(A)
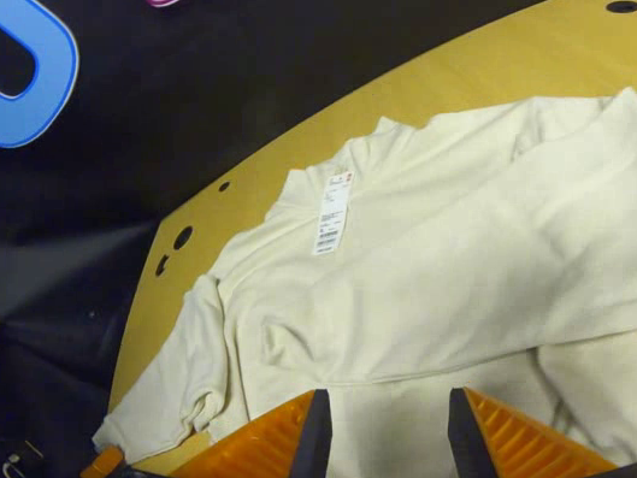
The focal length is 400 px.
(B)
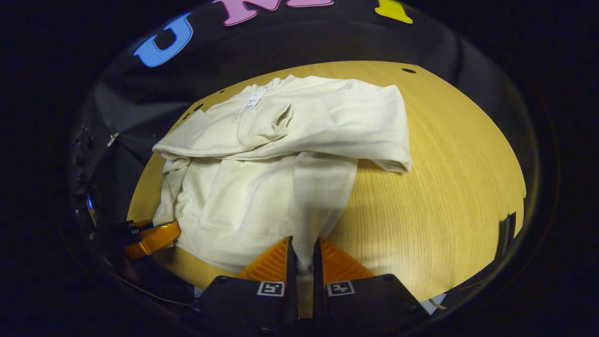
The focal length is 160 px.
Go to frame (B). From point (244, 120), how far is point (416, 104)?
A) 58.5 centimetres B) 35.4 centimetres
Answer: B)
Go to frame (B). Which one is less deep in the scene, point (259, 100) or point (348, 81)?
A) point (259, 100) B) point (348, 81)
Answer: B)
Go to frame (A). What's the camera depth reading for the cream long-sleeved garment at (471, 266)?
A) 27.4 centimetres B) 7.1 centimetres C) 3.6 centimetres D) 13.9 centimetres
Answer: A)
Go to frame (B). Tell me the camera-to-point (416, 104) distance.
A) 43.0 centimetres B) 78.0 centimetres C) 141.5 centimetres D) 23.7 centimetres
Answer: D)
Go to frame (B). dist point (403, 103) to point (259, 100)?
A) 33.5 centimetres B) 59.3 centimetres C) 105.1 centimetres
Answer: A)
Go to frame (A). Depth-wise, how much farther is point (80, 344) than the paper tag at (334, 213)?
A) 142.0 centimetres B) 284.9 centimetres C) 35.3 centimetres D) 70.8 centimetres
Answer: C)
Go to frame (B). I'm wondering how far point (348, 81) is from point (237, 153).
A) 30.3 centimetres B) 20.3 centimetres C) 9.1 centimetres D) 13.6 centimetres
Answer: A)
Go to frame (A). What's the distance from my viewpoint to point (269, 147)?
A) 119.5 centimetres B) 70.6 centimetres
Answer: B)
